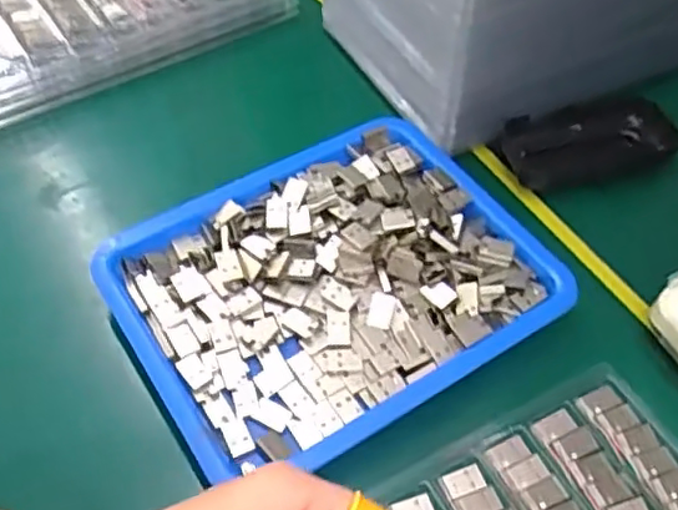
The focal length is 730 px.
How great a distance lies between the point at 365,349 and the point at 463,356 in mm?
51

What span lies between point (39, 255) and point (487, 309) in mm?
264

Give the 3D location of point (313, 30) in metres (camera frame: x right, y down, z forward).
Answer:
(-0.020, -0.172, 0.565)

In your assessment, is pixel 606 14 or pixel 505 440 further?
pixel 606 14

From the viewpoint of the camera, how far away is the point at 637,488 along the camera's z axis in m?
0.342

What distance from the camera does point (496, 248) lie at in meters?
0.406

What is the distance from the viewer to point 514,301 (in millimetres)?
392

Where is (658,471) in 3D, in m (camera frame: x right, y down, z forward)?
(0.151, 0.103, 0.347)

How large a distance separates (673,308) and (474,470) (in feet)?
0.436

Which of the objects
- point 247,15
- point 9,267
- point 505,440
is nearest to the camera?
point 505,440

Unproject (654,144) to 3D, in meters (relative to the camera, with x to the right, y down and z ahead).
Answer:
(0.205, -0.072, 0.478)

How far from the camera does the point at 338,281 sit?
0.401 metres

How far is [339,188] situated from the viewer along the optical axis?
1.404 feet

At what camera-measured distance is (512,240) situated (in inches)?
16.30

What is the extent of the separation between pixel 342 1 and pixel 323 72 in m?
0.054

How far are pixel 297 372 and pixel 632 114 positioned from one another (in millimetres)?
288

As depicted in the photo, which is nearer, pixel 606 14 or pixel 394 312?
pixel 394 312

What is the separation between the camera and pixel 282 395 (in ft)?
1.203

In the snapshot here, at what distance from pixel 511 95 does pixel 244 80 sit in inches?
7.80

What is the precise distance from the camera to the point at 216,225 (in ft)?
1.372

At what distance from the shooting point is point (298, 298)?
15.74 inches

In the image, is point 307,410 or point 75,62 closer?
point 307,410

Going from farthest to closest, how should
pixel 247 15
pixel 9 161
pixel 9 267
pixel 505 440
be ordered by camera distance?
pixel 247 15, pixel 9 161, pixel 9 267, pixel 505 440
